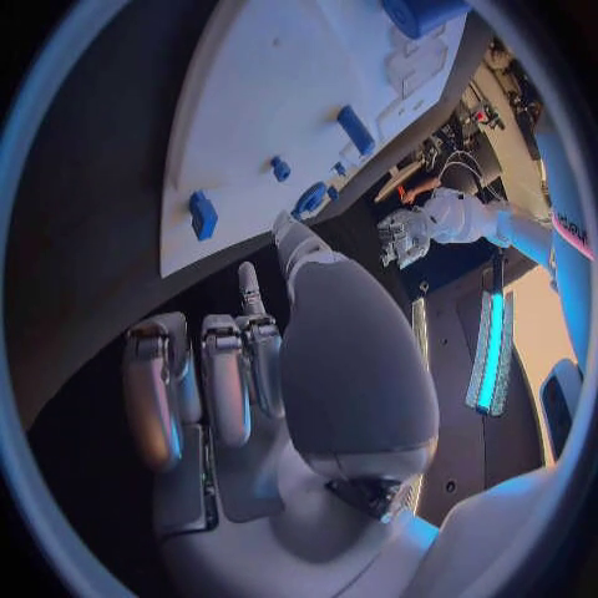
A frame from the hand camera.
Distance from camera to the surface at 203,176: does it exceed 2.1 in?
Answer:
yep
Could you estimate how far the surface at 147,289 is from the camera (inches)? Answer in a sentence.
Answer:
The surface at 147,289 sits 6.1 in from the camera.
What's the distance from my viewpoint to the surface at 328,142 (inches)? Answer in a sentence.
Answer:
The camera sees the surface at 328,142 at a depth of 5.9 in.
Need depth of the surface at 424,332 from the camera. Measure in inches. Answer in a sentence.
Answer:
From the lens, the surface at 424,332 is about 73.7 in away.
